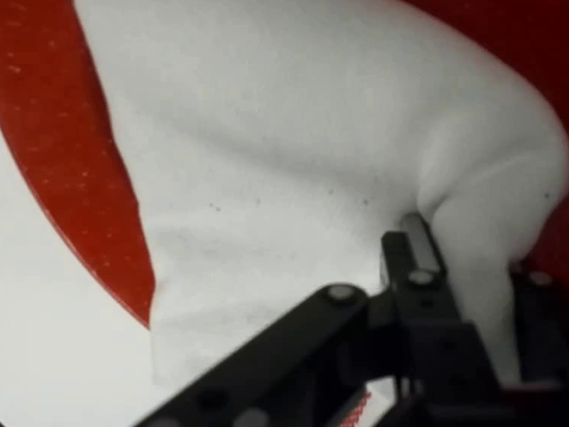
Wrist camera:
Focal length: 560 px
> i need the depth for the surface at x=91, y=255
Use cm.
About 21.9cm.
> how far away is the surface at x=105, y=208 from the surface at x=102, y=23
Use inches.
About 2.7in.
